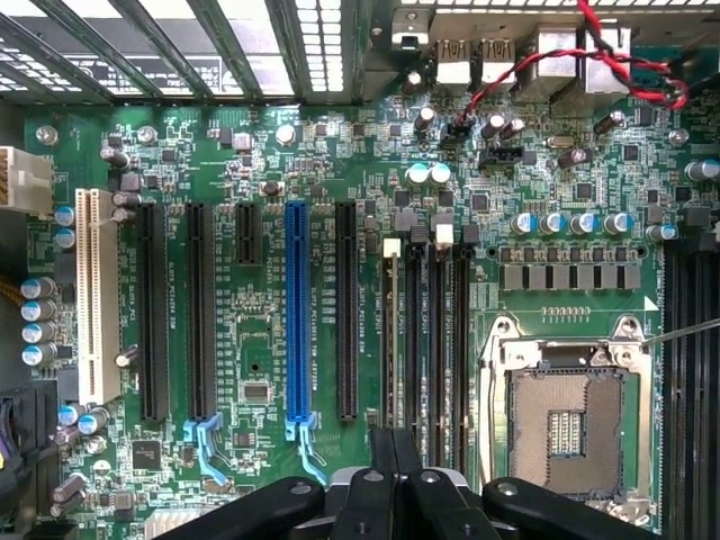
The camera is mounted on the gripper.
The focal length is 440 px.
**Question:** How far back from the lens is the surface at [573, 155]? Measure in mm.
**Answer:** 182 mm

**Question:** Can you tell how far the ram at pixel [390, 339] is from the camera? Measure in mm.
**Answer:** 192 mm

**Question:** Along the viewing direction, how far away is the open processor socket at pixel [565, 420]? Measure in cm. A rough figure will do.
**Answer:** 20 cm

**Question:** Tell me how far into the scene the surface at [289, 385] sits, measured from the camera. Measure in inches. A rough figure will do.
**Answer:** 7 in

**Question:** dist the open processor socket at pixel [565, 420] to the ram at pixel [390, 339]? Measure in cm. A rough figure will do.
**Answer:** 9 cm

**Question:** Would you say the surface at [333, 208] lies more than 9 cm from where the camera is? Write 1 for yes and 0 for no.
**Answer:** 1

